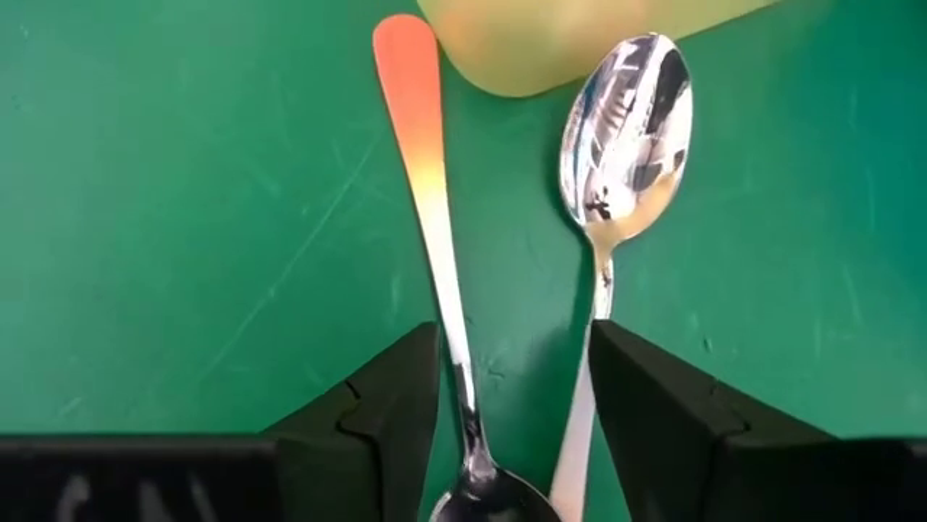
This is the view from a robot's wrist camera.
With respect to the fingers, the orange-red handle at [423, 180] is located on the left.
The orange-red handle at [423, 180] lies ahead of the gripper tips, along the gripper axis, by 1.1 inches.
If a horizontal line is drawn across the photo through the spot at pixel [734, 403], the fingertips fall above it.
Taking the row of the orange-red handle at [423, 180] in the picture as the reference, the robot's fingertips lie below it.
